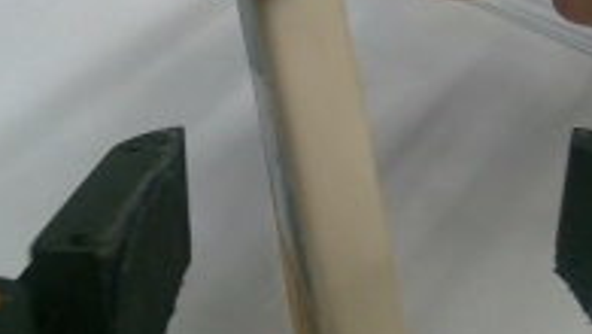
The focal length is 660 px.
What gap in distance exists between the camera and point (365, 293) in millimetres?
92

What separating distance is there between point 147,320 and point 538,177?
178 mm

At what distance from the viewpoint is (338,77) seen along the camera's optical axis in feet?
0.280

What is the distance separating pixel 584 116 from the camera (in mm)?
241

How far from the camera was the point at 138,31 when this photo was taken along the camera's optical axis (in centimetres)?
27.9

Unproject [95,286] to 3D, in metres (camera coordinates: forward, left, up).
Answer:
(0.068, 0.020, -0.012)

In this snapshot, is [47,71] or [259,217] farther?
[47,71]

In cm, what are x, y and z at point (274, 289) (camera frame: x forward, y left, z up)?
(20.0, 0.6, -3.7)

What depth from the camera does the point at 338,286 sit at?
0.300ft

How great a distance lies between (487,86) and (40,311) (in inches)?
8.41

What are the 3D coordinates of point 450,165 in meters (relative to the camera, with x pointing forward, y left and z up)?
(0.229, -0.054, 0.001)

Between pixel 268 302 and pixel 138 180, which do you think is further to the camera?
pixel 268 302

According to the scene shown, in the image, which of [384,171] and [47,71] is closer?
[384,171]

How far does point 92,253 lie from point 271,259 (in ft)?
0.465

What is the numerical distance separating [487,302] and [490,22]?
132mm

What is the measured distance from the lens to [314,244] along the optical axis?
90mm

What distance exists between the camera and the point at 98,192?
0.080m

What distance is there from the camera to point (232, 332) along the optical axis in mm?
194

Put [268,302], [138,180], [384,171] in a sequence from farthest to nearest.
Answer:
[384,171]
[268,302]
[138,180]

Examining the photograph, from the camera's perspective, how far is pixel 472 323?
19.2cm

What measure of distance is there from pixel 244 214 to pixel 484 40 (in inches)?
4.99

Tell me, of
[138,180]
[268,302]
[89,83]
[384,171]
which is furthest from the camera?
[89,83]

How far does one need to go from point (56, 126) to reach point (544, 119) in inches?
7.13
